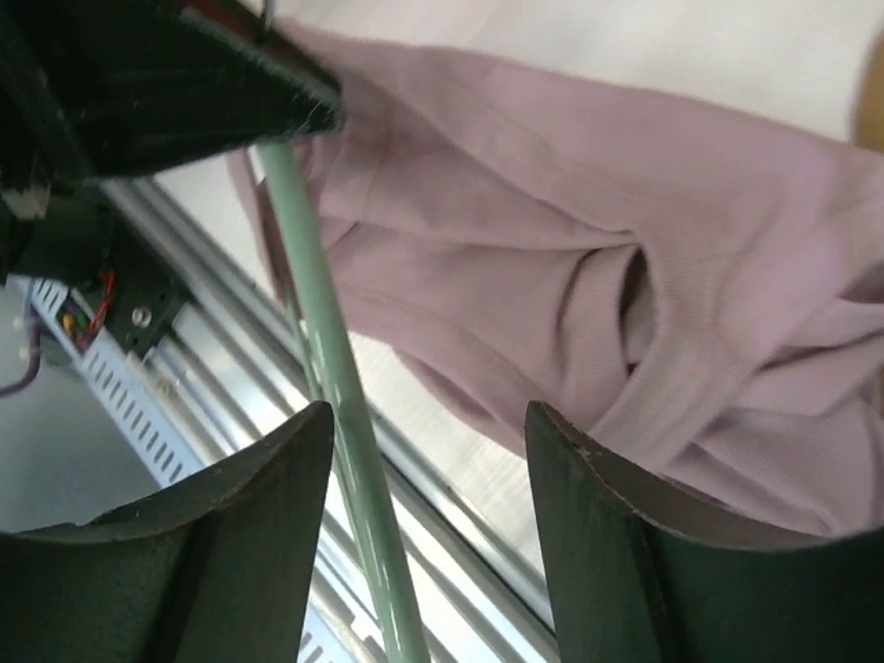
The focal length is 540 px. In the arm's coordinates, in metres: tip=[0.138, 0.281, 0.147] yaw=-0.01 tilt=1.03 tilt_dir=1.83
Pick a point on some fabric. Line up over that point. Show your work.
Fabric: at (652, 263)
Going straight down, the gripper lands at: (543, 401)
Offset right in the picture ≈ 0.056 m
Offset up in the picture ≈ 0.054 m
Picture right, in the arm's axes = (cos(yaw), sin(yaw)) = (cos(-0.01), sin(-0.01)) = (1.000, -0.010)
Picture up, in the arm's axes = (-sin(yaw), cos(yaw)) = (0.010, 1.000)
Move = offset right × picture right + offset up × picture up = 0.056 × (1.000, -0.010) + 0.054 × (0.010, 1.000) = (0.057, 0.053) m
Goal = tip + move = (0.138, 0.281) + (0.057, 0.053) = (0.195, 0.334) m
Distance to move = √(0.057² + 0.053²) = 0.078 m
Lined up to begin with (within 0.02 m)? 0.078 ≥ 0.02, so no
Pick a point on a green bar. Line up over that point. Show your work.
Green bar: at (363, 482)
Going straight down, the gripper lands at: (543, 401)
Offset right in the picture ≈ -0.019 m
Offset up in the picture ≈ -0.020 m
Picture right, in the arm's axes = (cos(yaw), sin(yaw)) = (cos(-0.01), sin(-0.01)) = (1.000, -0.010)
Picture up, in the arm's axes = (-sin(yaw), cos(yaw)) = (0.010, 1.000)
Move = offset right × picture right + offset up × picture up = -0.019 × (1.000, -0.010) + (-0.020) × (0.010, 1.000) = (-0.019, -0.020) m
Goal = tip + move = (0.138, 0.281) + (-0.019, -0.020) = (0.119, 0.261) m
Distance to move = √((-0.019)² + (-0.020)²) = 0.028 m
Lined up to begin with (within 0.02 m)? 0.028 ≥ 0.02, so no
